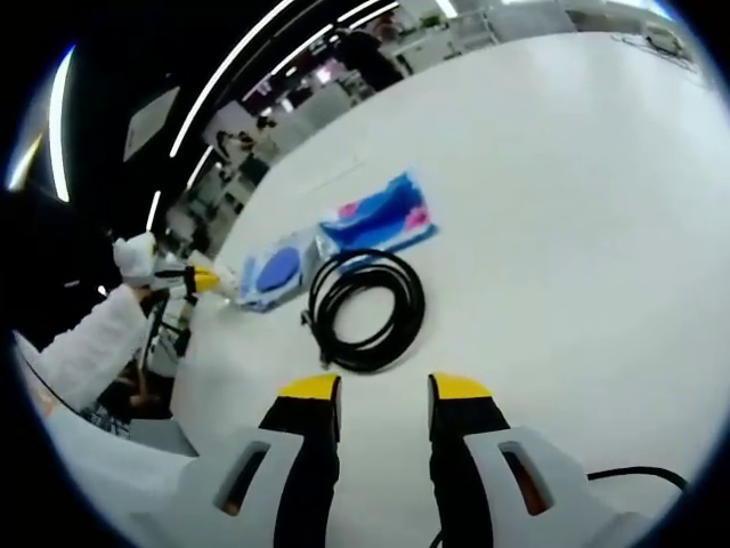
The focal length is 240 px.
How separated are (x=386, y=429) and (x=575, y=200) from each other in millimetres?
241

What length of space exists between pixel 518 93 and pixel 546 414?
0.446m

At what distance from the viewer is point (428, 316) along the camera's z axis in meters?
0.184

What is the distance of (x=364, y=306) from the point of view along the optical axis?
0.228m

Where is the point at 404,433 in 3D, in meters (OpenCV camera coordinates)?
(0.018, 0.116, 0.140)

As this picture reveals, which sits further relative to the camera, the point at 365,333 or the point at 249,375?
the point at 249,375

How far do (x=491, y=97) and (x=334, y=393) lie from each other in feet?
1.532

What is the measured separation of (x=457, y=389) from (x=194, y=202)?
205.46 inches

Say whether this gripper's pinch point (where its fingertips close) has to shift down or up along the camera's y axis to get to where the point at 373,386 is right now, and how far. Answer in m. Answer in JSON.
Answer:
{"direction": "down", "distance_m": 0.039}

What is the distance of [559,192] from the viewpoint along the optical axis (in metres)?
0.165

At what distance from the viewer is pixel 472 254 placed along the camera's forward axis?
0.625 ft

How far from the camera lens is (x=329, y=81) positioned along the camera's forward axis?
8.514 ft

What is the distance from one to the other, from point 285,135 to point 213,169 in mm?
3697

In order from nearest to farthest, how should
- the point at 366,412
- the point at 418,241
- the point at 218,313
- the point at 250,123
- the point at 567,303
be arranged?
the point at 567,303, the point at 366,412, the point at 418,241, the point at 218,313, the point at 250,123

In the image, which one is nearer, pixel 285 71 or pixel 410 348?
pixel 410 348

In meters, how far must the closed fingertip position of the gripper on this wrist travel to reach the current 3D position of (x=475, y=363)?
0.056

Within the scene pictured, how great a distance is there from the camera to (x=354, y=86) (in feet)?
8.358

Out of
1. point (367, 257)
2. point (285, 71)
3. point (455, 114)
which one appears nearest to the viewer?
point (367, 257)

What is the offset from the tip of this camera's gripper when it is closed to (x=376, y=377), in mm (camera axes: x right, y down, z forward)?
(-13, 32, 51)

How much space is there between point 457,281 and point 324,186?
0.366 metres

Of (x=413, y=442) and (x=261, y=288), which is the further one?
(x=261, y=288)

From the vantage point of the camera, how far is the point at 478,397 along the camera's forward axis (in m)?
0.081

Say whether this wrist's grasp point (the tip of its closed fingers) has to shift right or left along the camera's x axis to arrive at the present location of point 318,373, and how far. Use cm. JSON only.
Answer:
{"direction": "left", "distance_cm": 6.9}

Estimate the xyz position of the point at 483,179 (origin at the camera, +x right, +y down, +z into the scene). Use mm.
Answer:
(110, -92, 227)

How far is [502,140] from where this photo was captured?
0.791 ft

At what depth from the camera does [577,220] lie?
143mm

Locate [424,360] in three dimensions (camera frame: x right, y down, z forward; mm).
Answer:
(34, 68, 165)
